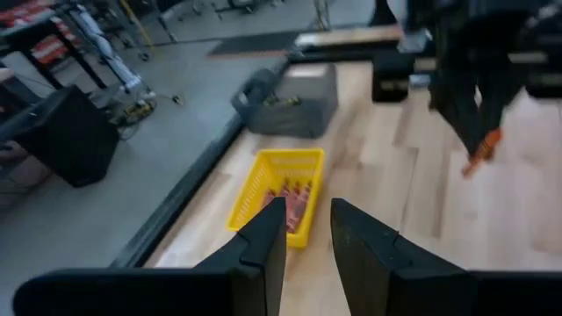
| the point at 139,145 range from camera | 2.44 m |
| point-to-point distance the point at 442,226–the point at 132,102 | 3.30 m |
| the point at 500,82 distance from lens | 0.24 m |
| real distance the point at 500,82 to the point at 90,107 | 2.77 m |
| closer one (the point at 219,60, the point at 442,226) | the point at 442,226 |
